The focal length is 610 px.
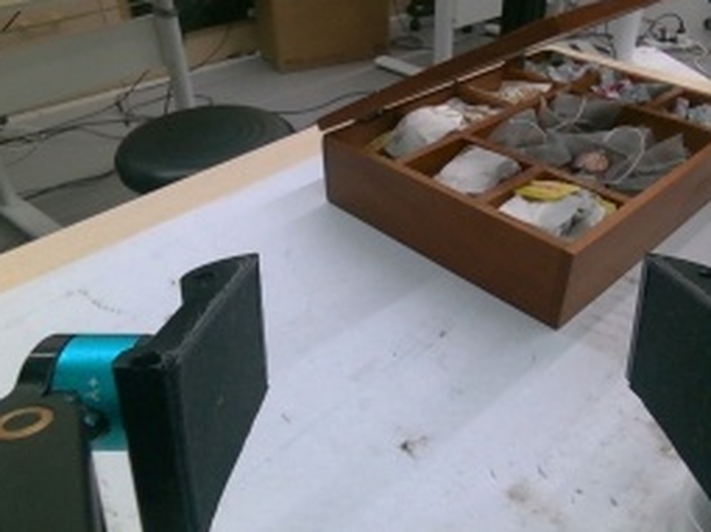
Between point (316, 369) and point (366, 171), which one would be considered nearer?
point (316, 369)

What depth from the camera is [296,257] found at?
38.2 cm

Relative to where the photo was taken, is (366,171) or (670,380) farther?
(366,171)

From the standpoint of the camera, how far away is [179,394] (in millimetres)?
76

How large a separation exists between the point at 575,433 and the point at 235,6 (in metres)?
2.78

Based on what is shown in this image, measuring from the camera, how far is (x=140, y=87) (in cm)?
256.1

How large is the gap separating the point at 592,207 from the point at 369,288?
13.3cm

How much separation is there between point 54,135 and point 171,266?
2112 mm

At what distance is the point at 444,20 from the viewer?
2.30 metres

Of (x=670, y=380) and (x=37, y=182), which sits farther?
(x=37, y=182)

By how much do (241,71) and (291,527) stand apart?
268.7cm

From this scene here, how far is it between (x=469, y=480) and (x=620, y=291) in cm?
16.1

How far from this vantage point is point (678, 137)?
387mm

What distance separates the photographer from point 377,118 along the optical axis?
16.74 inches

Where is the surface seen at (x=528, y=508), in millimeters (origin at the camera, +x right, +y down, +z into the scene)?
(70, 98, 236)

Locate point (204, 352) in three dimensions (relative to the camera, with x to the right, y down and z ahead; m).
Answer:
(-0.020, 0.012, 0.084)

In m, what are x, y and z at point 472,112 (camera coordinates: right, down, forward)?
(0.087, -0.113, 0.445)

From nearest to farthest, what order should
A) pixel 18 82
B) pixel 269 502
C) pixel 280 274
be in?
pixel 269 502
pixel 280 274
pixel 18 82

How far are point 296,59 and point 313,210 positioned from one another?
238.1 cm

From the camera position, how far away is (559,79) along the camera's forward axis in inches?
19.17

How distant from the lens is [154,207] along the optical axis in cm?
44.6

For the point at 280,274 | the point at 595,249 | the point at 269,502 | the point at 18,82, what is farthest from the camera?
the point at 18,82

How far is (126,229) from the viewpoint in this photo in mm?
424
